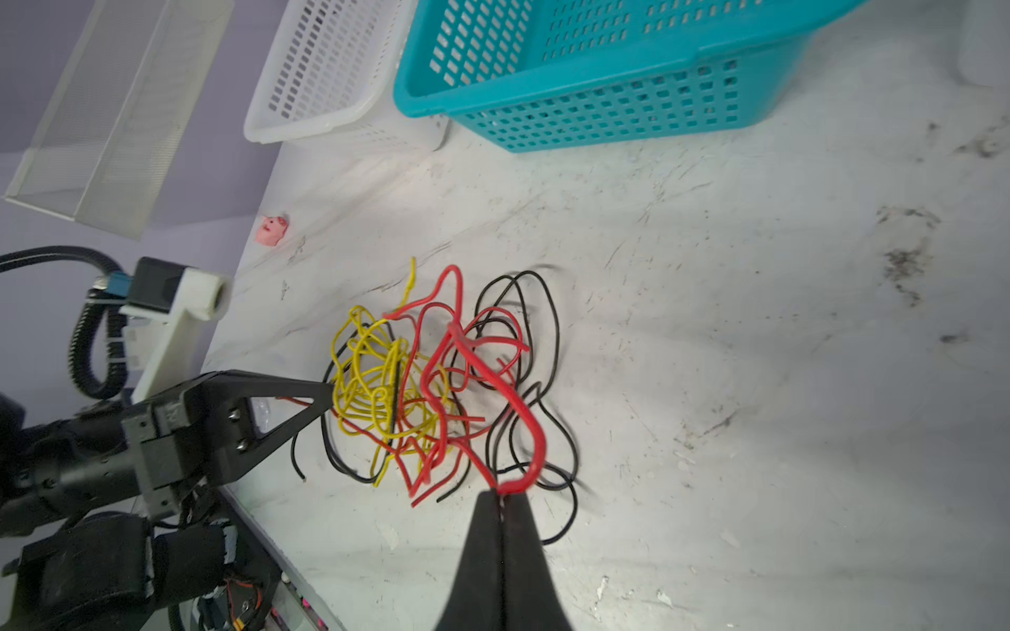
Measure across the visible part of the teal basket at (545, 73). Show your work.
True size ≈ 23.5 cm
Edges: (397, 76), (789, 76)
Apparent size = 789 − 397 = 392 px
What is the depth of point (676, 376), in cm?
21.2
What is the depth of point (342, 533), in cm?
31.9
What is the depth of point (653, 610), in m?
0.190
